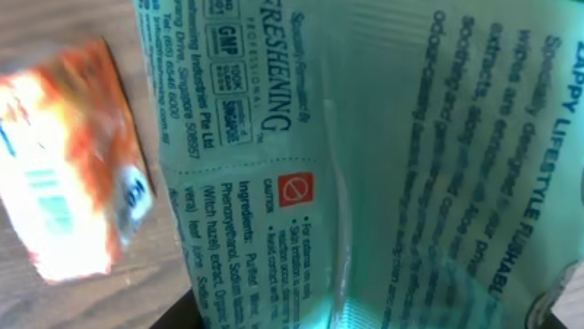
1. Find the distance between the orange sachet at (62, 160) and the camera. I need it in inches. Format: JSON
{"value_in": 6.2}
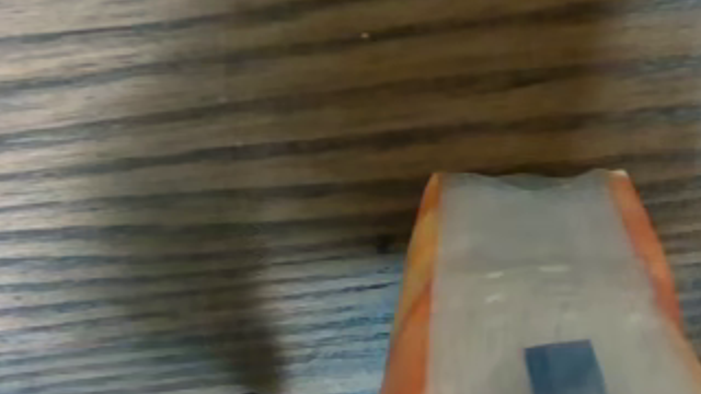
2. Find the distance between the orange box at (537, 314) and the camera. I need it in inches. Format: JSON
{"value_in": 2.5}
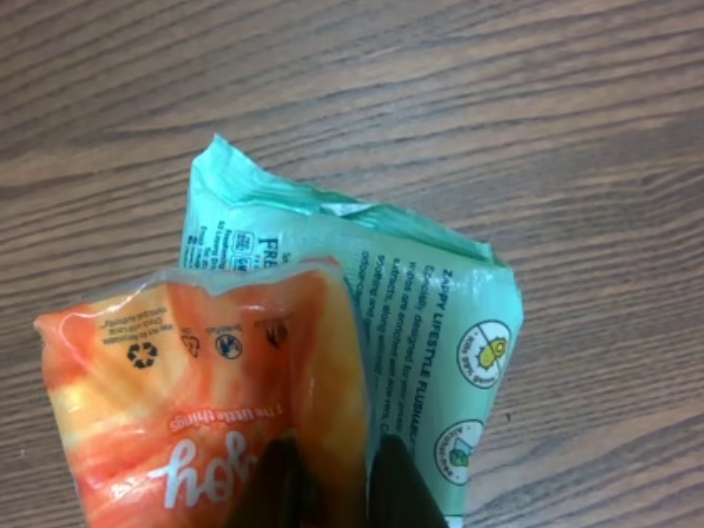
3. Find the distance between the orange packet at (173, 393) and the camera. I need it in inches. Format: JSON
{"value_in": 3.3}
